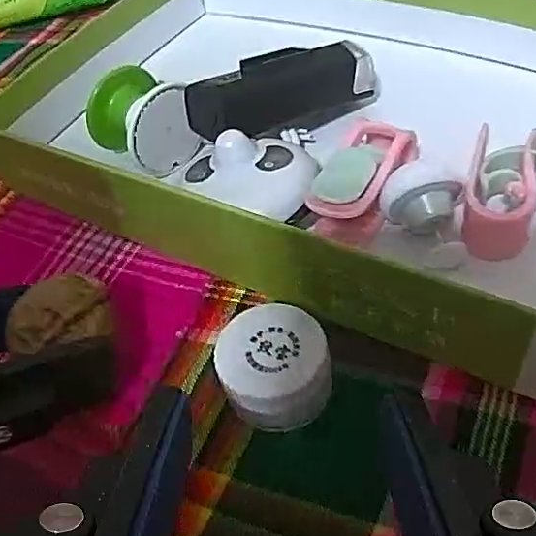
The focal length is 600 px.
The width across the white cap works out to 2.6 centimeters.
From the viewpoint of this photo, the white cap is 13.4 centimeters away.
